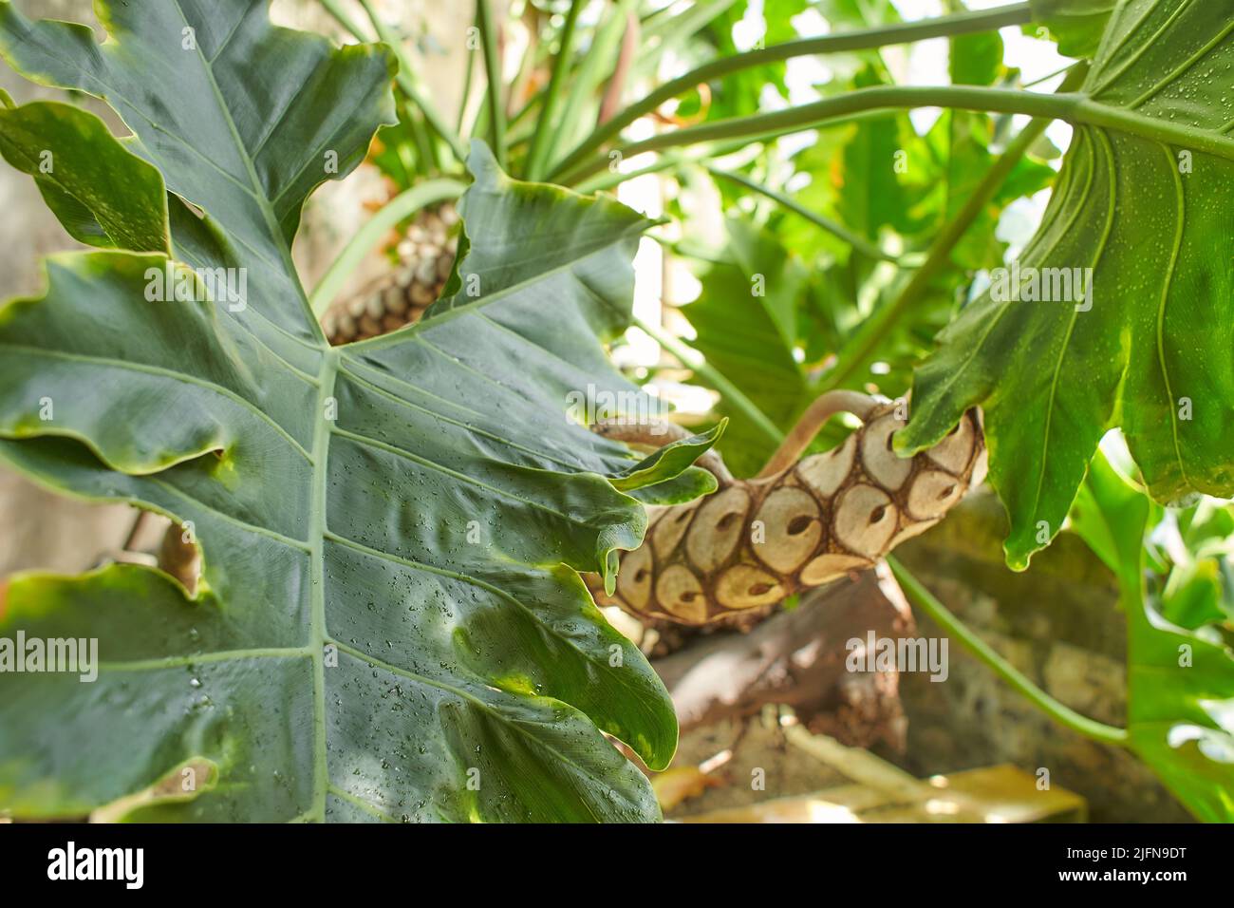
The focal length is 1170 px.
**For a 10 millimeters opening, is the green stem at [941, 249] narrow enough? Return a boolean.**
False

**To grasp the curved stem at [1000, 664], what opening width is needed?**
15 millimeters

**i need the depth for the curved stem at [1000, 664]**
1071 millimeters

